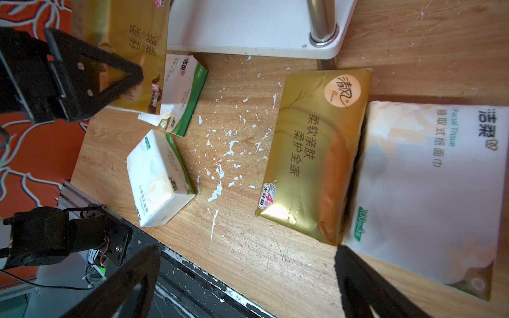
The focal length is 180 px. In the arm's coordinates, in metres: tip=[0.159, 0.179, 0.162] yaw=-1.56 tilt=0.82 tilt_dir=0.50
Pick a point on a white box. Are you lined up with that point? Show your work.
White box: pixel (163, 191)
Going straight down, the gripper lands at: (304, 225)
Offset right in the image ~ -0.204 m
Offset up in the image ~ 0.041 m
Image right, in the arm's axes = (cos(yaw), sin(yaw)) = (cos(-1.56), sin(-1.56)) = (0.011, -1.000)
Image up, in the arm's axes = (-sin(yaw), cos(yaw)) = (1.000, 0.011)
Move = offset right * image right + offset up * image up = -0.204 * (0.011, -1.000) + 0.041 * (1.000, 0.011) = (0.039, 0.204) m
New position = tip + move = (0.159, 0.179) + (0.039, 0.204) = (0.198, 0.383) m
Length of the move = sqrt(0.039**2 + 0.204**2) = 0.208 m
Lined up (within 0.02 m)? 0.208 >= 0.02, so no
